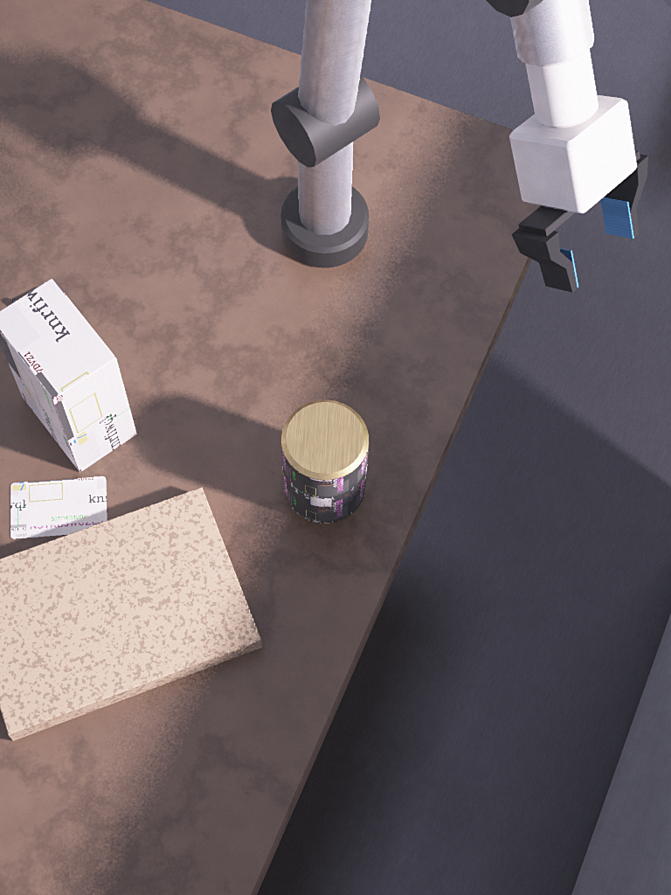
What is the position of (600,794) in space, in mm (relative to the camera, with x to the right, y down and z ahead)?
(346, 454, 2000)

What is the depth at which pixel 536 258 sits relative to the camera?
103.5 centimetres

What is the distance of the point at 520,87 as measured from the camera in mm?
2453

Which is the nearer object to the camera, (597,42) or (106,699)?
(106,699)

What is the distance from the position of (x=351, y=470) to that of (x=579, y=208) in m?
0.357

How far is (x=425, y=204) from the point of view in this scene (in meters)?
1.514

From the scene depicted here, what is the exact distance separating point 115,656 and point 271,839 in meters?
0.201

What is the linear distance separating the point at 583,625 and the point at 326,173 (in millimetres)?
943

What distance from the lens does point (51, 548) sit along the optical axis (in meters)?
1.339

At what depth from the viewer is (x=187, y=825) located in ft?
4.160

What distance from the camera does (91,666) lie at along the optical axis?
1297mm

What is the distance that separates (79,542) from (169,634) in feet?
0.384

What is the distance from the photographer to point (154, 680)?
1294 millimetres

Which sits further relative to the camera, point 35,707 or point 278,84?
point 278,84

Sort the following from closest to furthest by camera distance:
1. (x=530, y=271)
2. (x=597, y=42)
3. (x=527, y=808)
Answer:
(x=527, y=808) → (x=530, y=271) → (x=597, y=42)

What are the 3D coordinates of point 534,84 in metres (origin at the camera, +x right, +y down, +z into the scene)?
(0.128, -0.234, 0.989)

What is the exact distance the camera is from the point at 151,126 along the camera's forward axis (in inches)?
60.95
